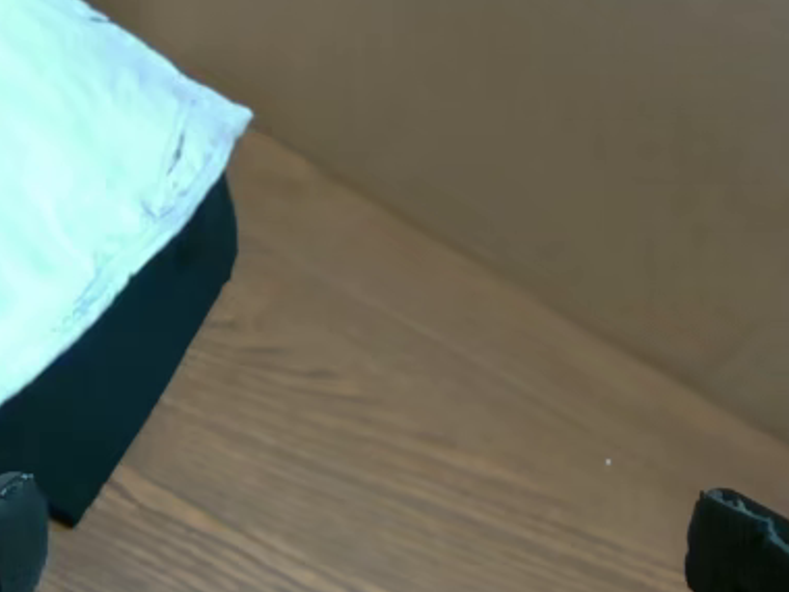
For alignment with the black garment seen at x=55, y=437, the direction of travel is left.
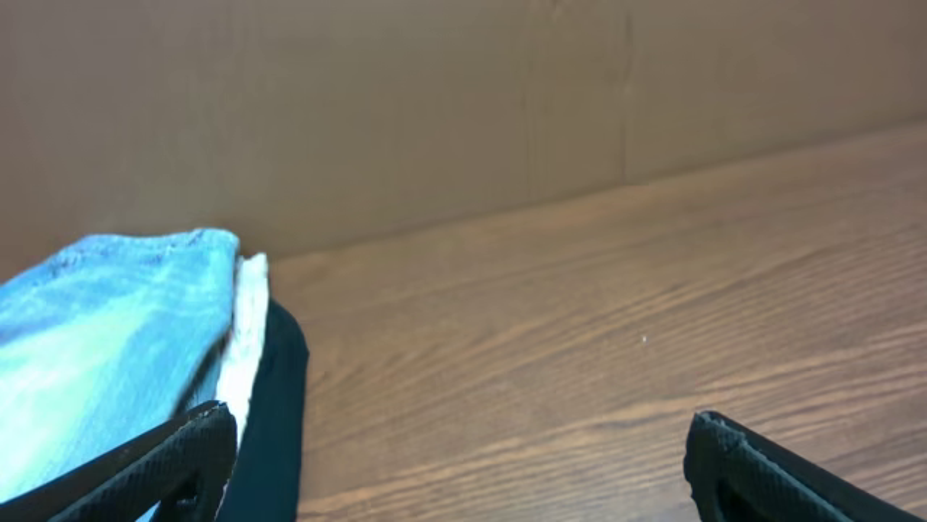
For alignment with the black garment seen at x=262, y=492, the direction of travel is left.
